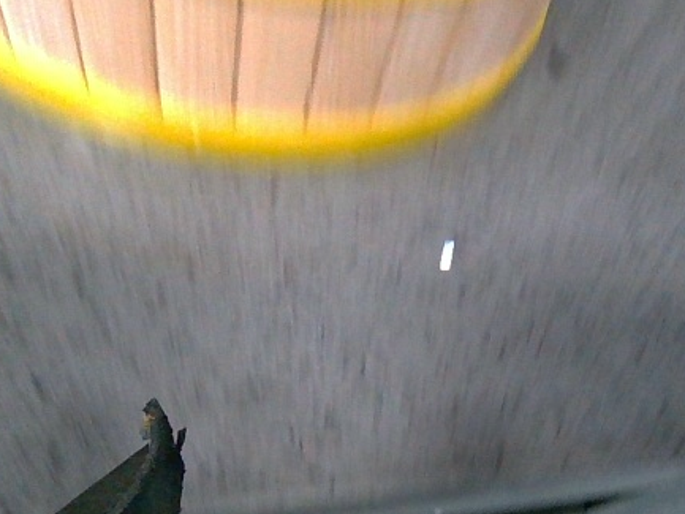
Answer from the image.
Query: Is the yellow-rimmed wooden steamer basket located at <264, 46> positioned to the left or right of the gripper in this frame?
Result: left
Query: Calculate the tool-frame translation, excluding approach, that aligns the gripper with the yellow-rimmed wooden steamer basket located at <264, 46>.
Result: left 1.4 in and up 2.1 in
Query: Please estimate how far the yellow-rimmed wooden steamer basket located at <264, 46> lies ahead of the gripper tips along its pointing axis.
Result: 2.8 in
